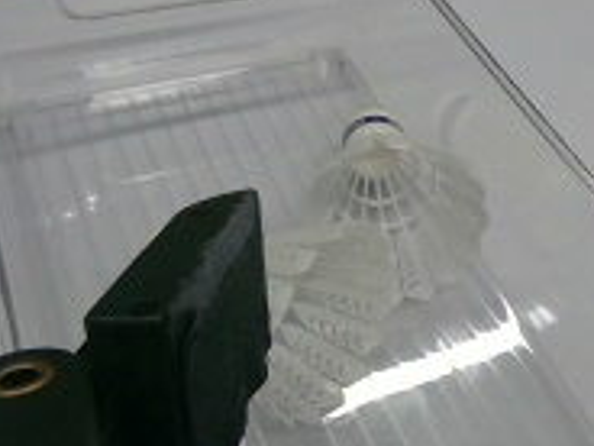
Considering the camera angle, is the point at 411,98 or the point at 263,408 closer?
the point at 263,408

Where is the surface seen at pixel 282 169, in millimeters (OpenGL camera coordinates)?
(-5, 22, -300)

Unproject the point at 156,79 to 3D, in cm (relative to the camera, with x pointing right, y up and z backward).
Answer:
(-6.1, 6.4, -33.5)

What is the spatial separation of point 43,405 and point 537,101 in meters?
0.310

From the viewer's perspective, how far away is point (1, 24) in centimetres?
35.7

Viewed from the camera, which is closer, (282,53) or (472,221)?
(472,221)

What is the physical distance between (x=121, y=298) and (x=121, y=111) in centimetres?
25.4

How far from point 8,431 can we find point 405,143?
0.211 metres

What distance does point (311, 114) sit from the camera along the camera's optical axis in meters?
0.322

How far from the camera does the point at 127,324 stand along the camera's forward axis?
7.5cm

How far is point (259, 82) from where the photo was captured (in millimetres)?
336

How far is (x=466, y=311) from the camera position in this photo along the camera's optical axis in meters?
0.254

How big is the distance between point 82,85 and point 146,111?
0.032 metres

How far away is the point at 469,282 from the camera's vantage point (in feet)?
0.864

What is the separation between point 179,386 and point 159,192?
8.62 inches

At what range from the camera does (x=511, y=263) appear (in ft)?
0.887

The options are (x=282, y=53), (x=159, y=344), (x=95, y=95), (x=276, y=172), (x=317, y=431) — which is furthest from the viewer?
(x=282, y=53)

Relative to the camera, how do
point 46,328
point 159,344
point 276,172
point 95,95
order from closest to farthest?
point 159,344
point 46,328
point 276,172
point 95,95

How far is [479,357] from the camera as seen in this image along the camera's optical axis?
0.242 m

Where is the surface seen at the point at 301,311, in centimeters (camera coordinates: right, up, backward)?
(0.2, -3.1, -25.0)

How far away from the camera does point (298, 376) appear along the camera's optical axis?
9.27 inches

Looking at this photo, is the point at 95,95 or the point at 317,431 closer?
the point at 317,431

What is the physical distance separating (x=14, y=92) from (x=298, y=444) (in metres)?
0.202
